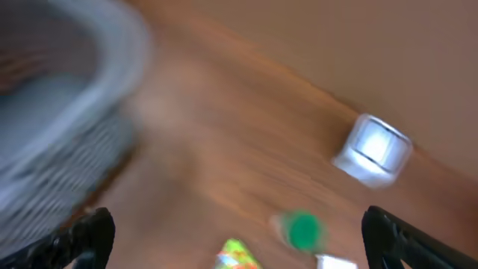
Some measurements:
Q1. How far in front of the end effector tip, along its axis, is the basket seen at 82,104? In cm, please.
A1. 12.8 cm ahead.

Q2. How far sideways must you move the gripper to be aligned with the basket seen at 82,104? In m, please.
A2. Close to 0.137 m to the left.

